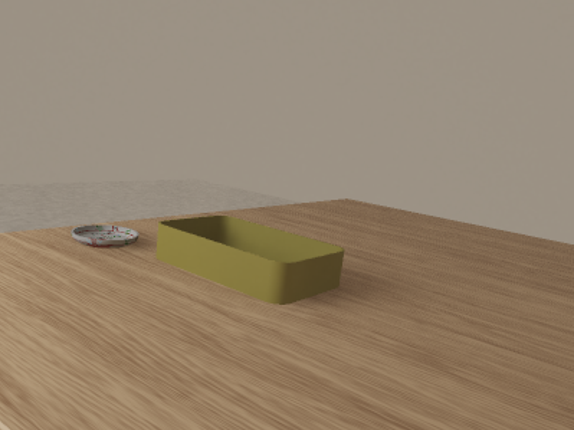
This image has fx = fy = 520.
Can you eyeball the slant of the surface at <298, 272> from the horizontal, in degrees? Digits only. 90
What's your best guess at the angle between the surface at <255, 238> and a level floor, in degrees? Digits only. 90
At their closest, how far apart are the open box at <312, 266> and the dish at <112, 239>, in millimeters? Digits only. 41
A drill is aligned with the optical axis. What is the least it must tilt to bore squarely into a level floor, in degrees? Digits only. 80
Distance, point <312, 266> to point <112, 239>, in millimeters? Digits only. 279
